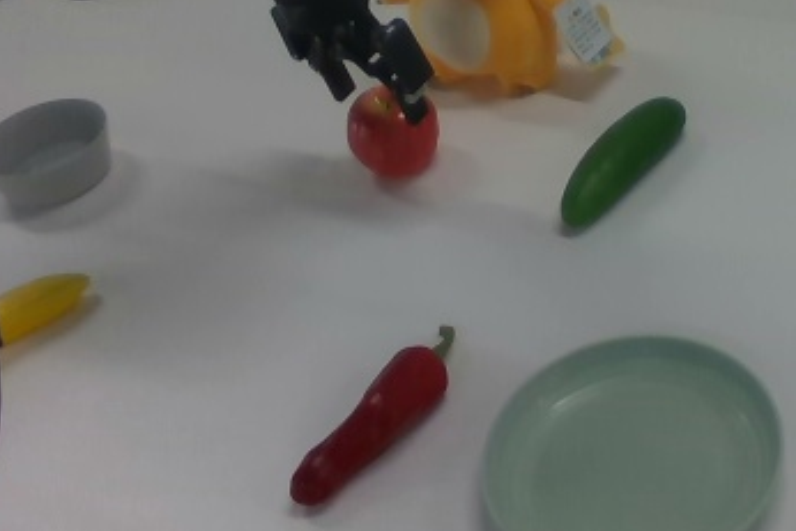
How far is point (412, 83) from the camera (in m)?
1.11
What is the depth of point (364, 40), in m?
1.11
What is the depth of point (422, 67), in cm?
112.4
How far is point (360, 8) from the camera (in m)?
1.10
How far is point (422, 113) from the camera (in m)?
1.16
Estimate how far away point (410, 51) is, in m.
1.11
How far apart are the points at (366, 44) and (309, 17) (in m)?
0.05
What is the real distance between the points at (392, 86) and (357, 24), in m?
0.06
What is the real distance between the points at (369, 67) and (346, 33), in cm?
3.3
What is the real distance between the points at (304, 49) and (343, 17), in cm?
11.8
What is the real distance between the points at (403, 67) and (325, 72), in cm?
12.1
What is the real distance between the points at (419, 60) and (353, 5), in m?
0.07
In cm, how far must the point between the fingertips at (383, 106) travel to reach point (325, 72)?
5.7
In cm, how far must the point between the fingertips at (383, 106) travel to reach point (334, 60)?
5.8
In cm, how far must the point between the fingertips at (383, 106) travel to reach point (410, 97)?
6.5
